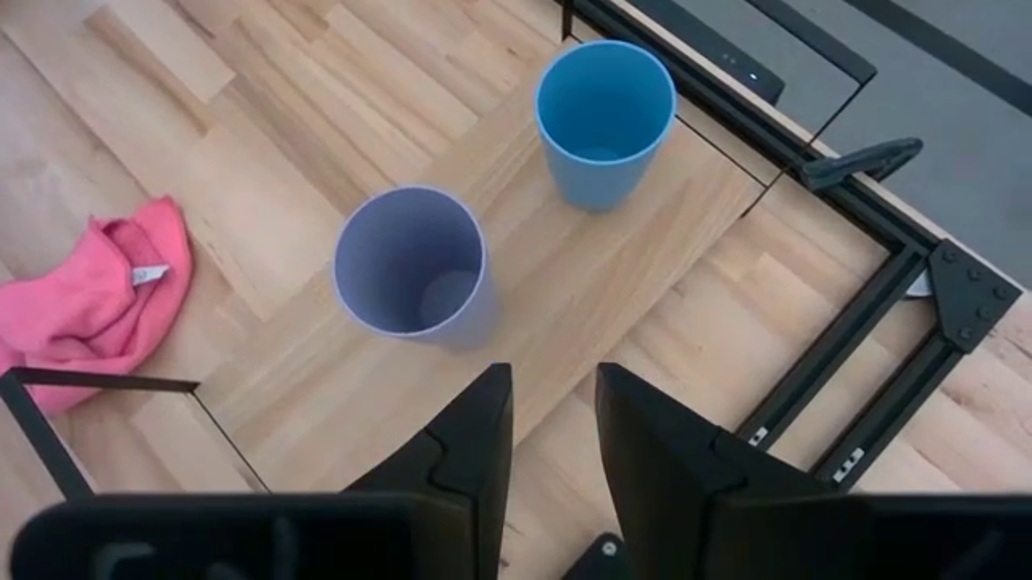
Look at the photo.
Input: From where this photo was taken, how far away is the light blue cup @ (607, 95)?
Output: 13.3 inches.
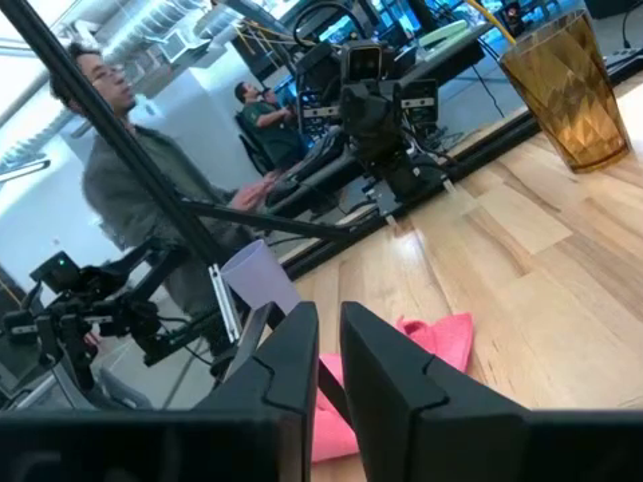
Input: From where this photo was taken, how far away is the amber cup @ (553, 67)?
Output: 17.5 inches.
